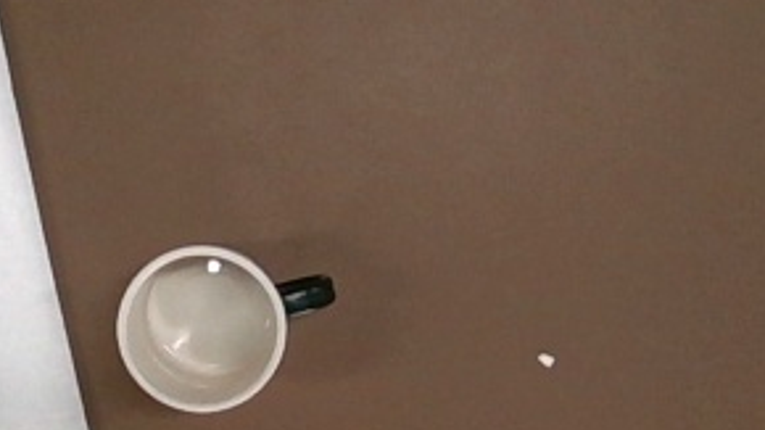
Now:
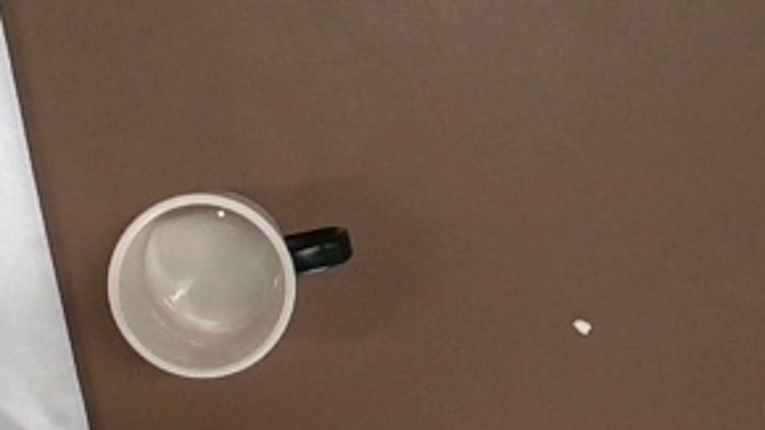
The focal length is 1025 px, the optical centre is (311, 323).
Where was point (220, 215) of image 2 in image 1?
[215, 266]
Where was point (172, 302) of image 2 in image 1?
[174, 348]
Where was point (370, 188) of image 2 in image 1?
[350, 239]
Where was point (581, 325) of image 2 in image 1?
[545, 358]
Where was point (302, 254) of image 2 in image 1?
[290, 299]
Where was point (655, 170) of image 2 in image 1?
[605, 215]
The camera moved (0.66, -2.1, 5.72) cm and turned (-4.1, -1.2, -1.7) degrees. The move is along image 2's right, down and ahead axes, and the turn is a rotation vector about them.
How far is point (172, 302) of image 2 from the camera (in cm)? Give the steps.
Match in image 1: (174, 348)
Lens distortion: small
Without the rotation = (174, 348) rotated by (4.1, 1.2, 1.7) degrees = (196, 271)
Shift in y = 271 - 302 = -31 px
Pixels from centre = 271 - 323 = -52 px
Depth = (focal length * move down - pixels from centre * move ahead) / shift = (1025 * (-2.1) - (-52) * 5.72) / (-31) = (-2152.5 - (-297.44)) / (-31) = -1855.06 / (-31) = 59.8 cm
